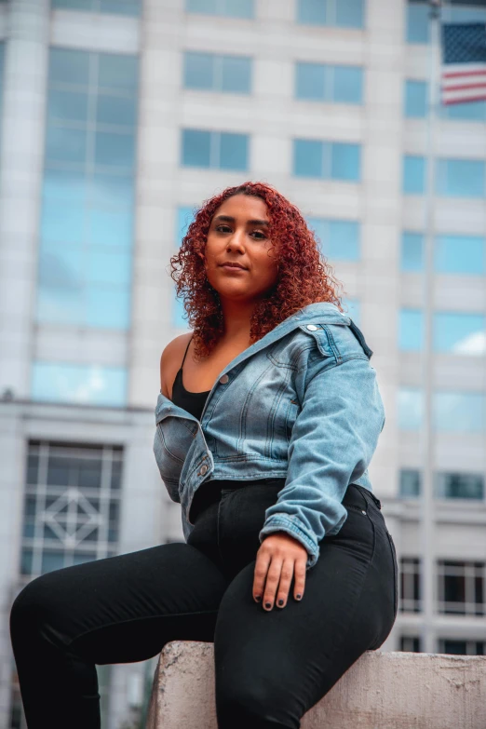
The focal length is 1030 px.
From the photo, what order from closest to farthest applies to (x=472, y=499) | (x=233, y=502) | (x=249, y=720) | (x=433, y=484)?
(x=249, y=720) < (x=233, y=502) < (x=433, y=484) < (x=472, y=499)

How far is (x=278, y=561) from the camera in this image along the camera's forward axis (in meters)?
2.32

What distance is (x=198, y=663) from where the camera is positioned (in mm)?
2482

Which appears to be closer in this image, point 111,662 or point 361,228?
point 111,662

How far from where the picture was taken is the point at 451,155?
97.8 feet

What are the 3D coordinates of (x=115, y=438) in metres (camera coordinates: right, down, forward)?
(-3.33, 1.93, 26.95)

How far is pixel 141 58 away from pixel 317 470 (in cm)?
2784

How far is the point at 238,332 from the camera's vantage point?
3061 mm

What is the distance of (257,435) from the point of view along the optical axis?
2.69m

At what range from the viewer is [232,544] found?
8.50 feet

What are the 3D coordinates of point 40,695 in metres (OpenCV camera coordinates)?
(-0.47, 0.77, 2.39)

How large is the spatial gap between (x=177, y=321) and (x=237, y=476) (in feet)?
83.4

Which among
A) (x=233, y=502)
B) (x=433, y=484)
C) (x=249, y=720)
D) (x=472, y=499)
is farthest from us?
(x=472, y=499)

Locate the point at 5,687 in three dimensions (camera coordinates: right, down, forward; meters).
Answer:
(-5.88, 7.98, 25.42)

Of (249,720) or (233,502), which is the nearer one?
(249,720)

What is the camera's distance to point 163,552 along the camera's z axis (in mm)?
2631

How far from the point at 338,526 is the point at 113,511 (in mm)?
24812

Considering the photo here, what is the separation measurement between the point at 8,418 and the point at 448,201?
13.8m

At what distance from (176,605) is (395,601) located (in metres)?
0.54

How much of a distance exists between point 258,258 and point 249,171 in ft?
86.6

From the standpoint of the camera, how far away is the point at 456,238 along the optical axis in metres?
29.7

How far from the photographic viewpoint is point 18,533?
2617 centimetres

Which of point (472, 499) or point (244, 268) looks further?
point (472, 499)
